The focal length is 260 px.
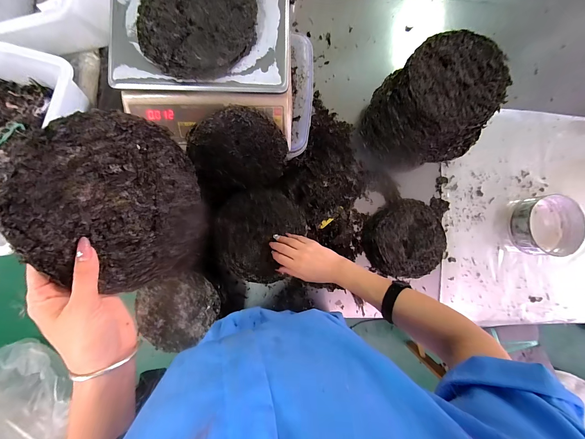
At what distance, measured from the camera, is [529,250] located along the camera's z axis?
736 mm

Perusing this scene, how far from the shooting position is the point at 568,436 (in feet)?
0.683

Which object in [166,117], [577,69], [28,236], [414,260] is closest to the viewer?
[28,236]

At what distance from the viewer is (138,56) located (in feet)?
1.502

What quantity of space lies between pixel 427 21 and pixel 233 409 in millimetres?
1089

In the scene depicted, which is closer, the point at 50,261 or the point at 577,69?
the point at 50,261

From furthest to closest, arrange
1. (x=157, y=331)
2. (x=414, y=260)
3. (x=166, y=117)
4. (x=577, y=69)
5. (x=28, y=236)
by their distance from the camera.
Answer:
(x=577, y=69) > (x=414, y=260) > (x=157, y=331) > (x=166, y=117) > (x=28, y=236)

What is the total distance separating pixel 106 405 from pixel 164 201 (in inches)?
8.37

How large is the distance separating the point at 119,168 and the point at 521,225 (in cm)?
96.3

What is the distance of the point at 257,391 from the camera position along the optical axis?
22.6cm

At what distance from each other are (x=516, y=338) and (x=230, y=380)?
1.270 metres

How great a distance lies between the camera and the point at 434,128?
547 mm

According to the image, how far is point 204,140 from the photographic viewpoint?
50.7cm

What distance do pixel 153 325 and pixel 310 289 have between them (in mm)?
399

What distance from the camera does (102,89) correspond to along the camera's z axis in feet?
1.884

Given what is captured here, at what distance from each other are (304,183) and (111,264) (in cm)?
52.8

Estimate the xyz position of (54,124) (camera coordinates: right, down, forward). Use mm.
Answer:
(-211, -84, 231)

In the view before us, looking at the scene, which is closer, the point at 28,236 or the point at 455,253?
the point at 28,236

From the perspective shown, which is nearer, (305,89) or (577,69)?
(305,89)

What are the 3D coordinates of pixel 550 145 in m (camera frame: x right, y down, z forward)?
(0.785, -0.226, 0.791)

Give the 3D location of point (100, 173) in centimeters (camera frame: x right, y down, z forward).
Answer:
(-19.4, -4.6, 26.4)

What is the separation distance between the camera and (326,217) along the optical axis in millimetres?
742

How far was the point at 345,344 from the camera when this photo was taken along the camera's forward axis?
12.14 inches
